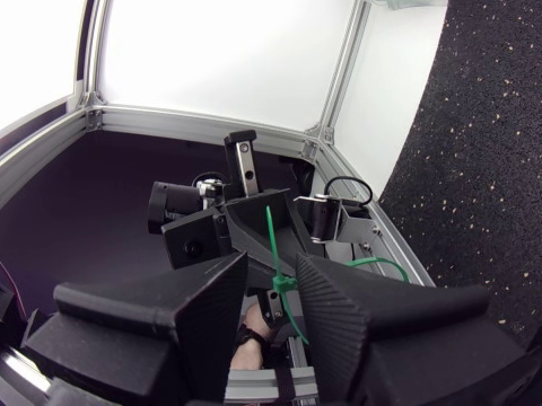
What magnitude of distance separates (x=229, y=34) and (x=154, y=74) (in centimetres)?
25.1

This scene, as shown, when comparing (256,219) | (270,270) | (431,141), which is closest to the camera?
(270,270)

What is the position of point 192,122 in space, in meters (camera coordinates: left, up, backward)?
(0.231, 0.235, -0.702)

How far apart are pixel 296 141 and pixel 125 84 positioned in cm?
56.3

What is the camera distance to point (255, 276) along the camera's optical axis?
0.159 m

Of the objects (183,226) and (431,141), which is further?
(431,141)

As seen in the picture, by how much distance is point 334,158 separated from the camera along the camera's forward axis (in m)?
0.648

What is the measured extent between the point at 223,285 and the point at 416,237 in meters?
0.378

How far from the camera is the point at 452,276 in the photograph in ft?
0.901

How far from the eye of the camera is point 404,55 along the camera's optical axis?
1.354ft

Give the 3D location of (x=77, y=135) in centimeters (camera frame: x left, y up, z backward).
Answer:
(57.2, 18.9, -57.9)

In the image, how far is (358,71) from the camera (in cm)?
61.2

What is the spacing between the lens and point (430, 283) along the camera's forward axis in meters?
0.307

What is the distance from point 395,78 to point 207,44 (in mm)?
504

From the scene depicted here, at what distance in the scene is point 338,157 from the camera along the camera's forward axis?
2.160 feet

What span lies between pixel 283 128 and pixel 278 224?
646 millimetres

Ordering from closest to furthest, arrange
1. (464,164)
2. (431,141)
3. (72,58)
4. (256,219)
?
(256,219) → (464,164) → (431,141) → (72,58)

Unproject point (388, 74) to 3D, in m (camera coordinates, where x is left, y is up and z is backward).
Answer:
(-0.260, 0.280, -0.472)

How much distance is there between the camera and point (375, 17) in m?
0.513

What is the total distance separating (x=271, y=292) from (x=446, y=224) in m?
0.269

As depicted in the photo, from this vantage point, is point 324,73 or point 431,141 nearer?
point 431,141

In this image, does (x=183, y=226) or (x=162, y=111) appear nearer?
(x=183, y=226)

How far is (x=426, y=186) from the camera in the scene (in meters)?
0.349
